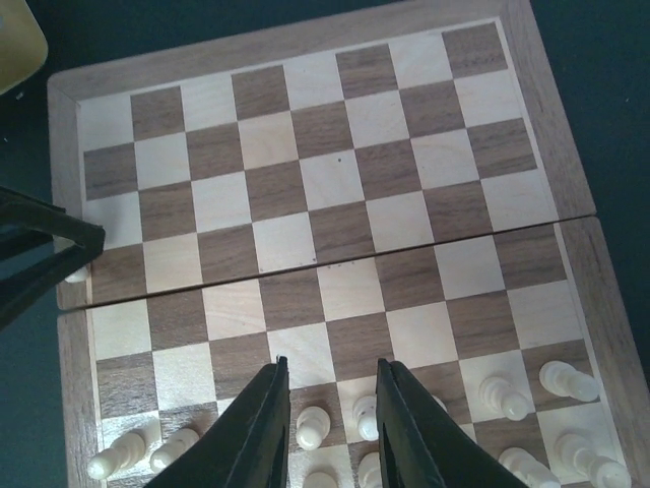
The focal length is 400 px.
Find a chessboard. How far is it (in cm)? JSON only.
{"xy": [474, 309], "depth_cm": 19.7}
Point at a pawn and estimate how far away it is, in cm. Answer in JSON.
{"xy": [561, 378], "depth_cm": 17.6}
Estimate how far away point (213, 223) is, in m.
0.215
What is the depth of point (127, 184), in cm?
22.2
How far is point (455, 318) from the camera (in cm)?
19.7
